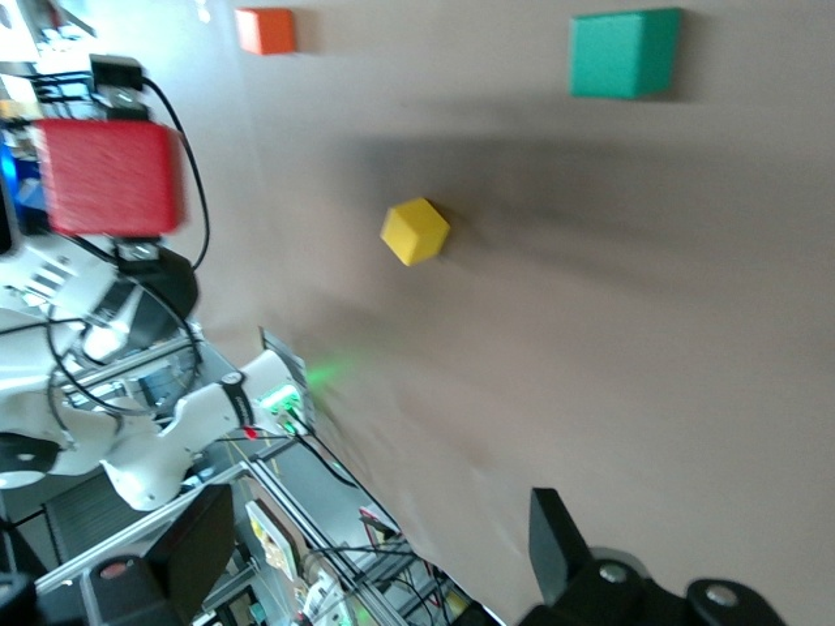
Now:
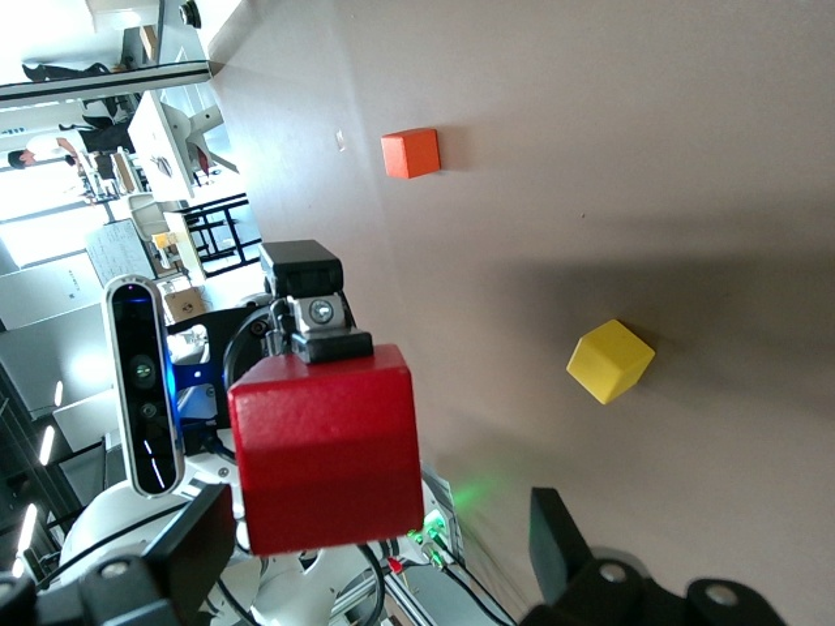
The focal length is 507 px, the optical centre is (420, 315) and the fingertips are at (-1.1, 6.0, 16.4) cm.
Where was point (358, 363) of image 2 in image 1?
[136, 122]
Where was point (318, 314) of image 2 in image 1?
[121, 101]
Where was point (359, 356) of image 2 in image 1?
[138, 119]
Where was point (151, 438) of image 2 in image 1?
out of view
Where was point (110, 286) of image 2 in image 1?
out of view
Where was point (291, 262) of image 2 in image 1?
[103, 62]
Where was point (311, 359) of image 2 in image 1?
[105, 119]
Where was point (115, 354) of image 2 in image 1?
out of view
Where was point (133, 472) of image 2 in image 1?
out of view
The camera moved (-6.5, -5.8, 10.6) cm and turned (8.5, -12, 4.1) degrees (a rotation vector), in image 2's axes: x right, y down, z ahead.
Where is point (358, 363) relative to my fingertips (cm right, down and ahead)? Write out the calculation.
Match in image 1: (136, 122)
Lens distortion: small
Corrected for the turn = (136, 122) rotated by (-8.5, 12, -4.1) degrees = (262, 231)
Disparity in y = 231 − 363 = -132 px
Pixels from centre = 231 − 315 = -84 px
Depth = (focal length × move down − pixels from centre × move ahead) / disparity = (507 × (-5.8) − (-84) × 10.6) / (-132) = (-2940.6 − (-890.4)) / (-132) = -2050.2 / (-132) = 15.5 cm
Right of the camera = (x − centre x) × depth / focal length = (358 − 420) × 15.5 / 507 = -1.9 cm
Down from the camera = (y − centre y) × depth / focal length = (363 − 315) × 15.5 / 507 = 1.5 cm
Offset = (right, down, depth) − fingertips = (-1.9, 1.5, 15.5) − (-1.1, 6.0, 16.4) = (-0.8, -4.5, -0.9) cm
Between the fingers? no
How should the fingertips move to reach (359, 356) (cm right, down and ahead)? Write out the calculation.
Match in image 1: (138, 119)
Lens distortion: small
Corrected for the turn = (138, 119) rotated by (-8.5, 12, -4.1) degrees = (263, 229)
Disparity in y = 229 − 356 = -127 px
Pixels from centre = 229 − 315 = -86 px
Depth = (focal length × move down − pixels from centre × move ahead) / disparity = (507 × (-5.8) − (-86) × 10.6) / (-127) = (-2940.6 − (-911.6)) / (-127) = -2029 / (-127) = 16.0 cm
Right of the camera = (x − centre x) × depth / focal length = (359 − 420) × 16.0 / 507 = -1.9 cm
Down from the camera = (y − centre y) × depth / focal length = (356 − 315) × 16.0 / 507 = 1.3 cm
Offset = (right, down, depth) − fingertips = (-1.9, 1.3, 16.0) − (-1.1, 6.0, 16.4) = (-0.8, -4.7, -0.4) cm
Between the fingers? no
